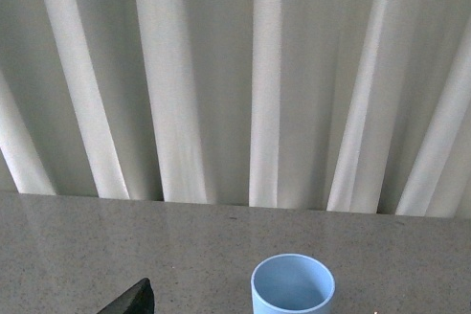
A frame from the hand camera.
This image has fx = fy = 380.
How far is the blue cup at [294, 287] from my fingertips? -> It measures 0.307 m.
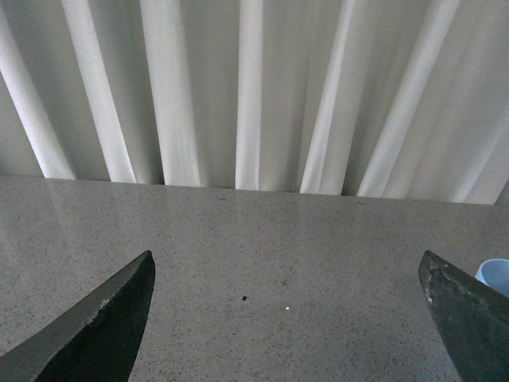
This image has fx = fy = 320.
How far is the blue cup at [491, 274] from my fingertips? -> It measures 0.377 m.
